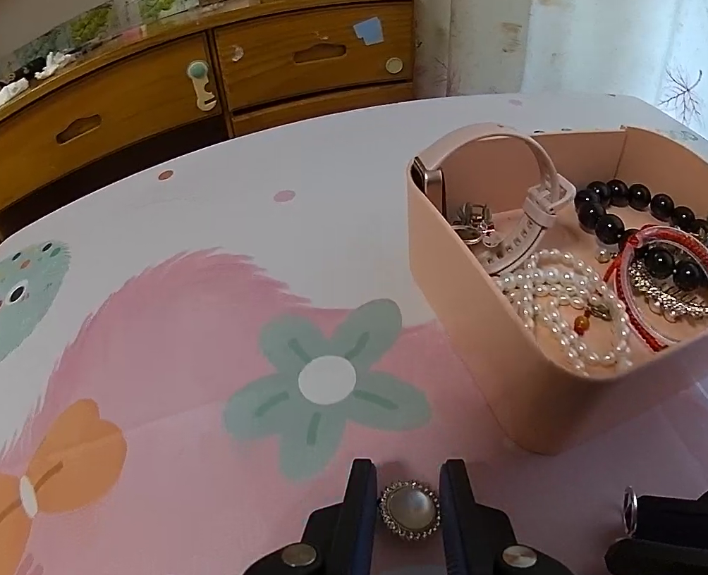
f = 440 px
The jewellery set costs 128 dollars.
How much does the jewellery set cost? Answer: The jewellery set costs 128 dollars.
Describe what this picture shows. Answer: A gripper is around a small round ornament on a table with a cartoon print, beside an open pink box of jewellery, with a wooden drawer cabinet behind.
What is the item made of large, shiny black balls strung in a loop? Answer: A black bead bracelet
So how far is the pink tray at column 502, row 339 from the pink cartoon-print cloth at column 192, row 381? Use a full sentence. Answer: A string stretched from the pink tray at column 502, row 339 to the pink cartoon-print cloth at column 192, row 381 would measure 4.6 inches.
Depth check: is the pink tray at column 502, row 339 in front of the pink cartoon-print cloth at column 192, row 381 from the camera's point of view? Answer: yes
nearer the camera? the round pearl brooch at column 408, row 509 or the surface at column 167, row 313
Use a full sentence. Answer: Of the round pearl brooch at column 408, row 509 and the surface at column 167, row 313, the shallower in depth is the round pearl brooch at column 408, row 509.
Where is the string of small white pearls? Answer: The white pearls are in the pink box, next to the red cord bracelet.
